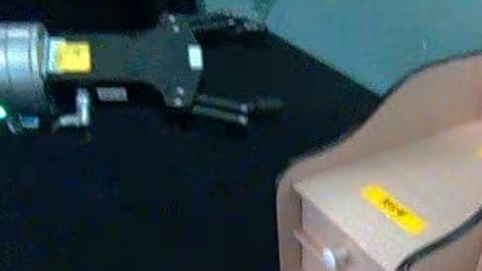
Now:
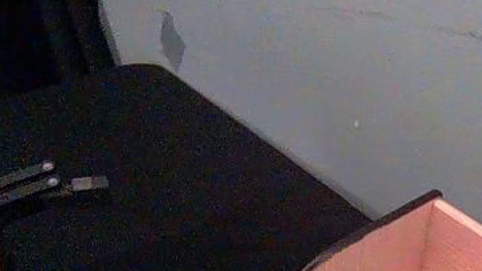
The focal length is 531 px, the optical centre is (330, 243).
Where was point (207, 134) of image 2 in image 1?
[292, 64]
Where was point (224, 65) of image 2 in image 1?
[311, 9]
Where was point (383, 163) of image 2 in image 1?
hidden
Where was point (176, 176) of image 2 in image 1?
[270, 88]
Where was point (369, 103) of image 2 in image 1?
[438, 24]
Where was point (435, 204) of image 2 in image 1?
out of view
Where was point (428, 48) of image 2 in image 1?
out of view
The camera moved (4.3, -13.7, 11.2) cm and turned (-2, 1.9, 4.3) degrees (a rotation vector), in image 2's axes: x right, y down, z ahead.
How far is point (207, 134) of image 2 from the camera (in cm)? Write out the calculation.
Same point in image 1: (292, 64)
Lens distortion: small
With the camera's turn undone = (292, 64) rotated by (2, -1.9, -4.3) degrees = (259, 47)
Parallax in y = 47 - 134 = -87 px
Pixels from centre = 47 - 243 = -196 px
Depth = (focal length × move down - pixels from centre × move ahead) / parallax = (531 × (-13.7) - (-196) × 11.2) / (-87) = (-7274.7 - (-2195.2)) / (-87) = -5079.5 / (-87) = 58.4 cm
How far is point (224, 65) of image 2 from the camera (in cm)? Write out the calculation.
Same point in image 1: (311, 9)
Lens distortion: small
With the camera's turn undone = (311, 9) rotated by (2, -1.9, -4.3) degrees = (274, -11)
Parallax in y = -11 - 65 = -76 px
Pixels from centre = -11 - 243 = -254 px
Depth = (focal length × move down - pixels from centre × move ahead) / parallax = (531 × (-13.7) - (-254) × 11.2) / (-76) = (-7274.7 - (-2844.8)) / (-76) = -4429.9 / (-76) = 58.3 cm
